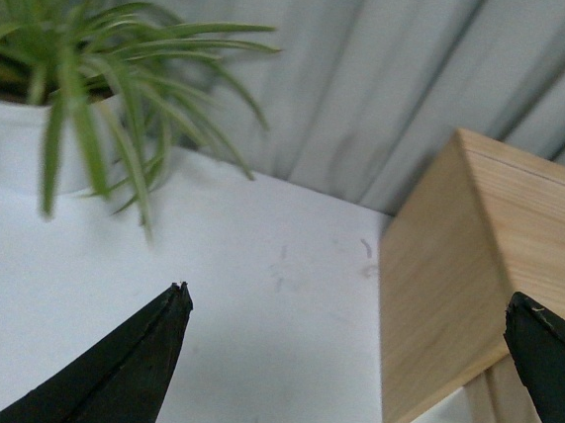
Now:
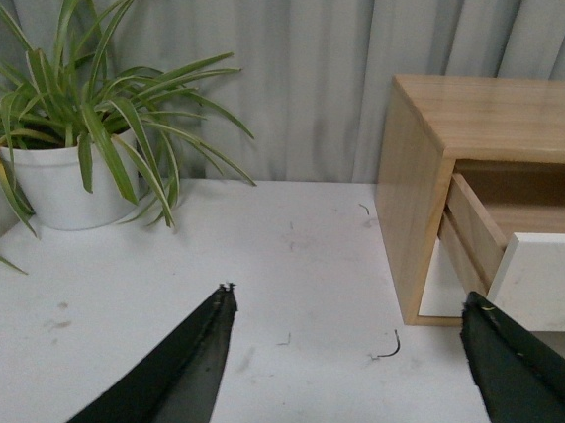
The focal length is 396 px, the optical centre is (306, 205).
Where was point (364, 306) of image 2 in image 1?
[345, 394]
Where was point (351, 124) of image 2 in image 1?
[384, 149]
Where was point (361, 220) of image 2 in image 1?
[360, 265]
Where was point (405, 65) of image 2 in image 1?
[471, 110]
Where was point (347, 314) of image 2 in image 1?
[325, 402]
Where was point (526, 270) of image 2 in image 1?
out of view
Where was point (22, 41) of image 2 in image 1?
out of view
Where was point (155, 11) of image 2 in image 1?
out of view
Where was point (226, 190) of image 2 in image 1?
[218, 176]
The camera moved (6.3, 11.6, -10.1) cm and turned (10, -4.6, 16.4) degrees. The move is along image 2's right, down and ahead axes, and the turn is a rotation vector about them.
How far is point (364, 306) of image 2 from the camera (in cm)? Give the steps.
In image 1: (345, 394)
Lens distortion: small
Corrected for the turn = (345, 394) rotated by (-10, 4.6, -16.4) degrees = (452, 464)
Disparity in y = 464 - 306 = 158 px
Pixels from centre = 464 - 205 = 259 px
Depth = (focal length * move down - pixels from centre * move ahead) / disparity = (396 * 11.6 - 259 * (-10.1)) / 158 = (4593.6 - (-2615.9)) / 158 = 7209.5 / 158 = 45.6 cm
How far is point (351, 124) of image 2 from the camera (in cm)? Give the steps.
In image 1: (384, 149)
Lens distortion: small
Corrected for the turn = (384, 149) rotated by (-10, 4.6, -16.4) degrees = (407, 193)
Disparity in y = 193 - 124 = 69 px
Pixels from centre = 193 - 205 = -12 px
Depth = (focal length * move down - pixels from centre * move ahead) / disparity = (396 * 11.6 - (-12) * (-10.1)) / 69 = (4593.6 - 121.2) / 69 = 4472.4 / 69 = 64.8 cm
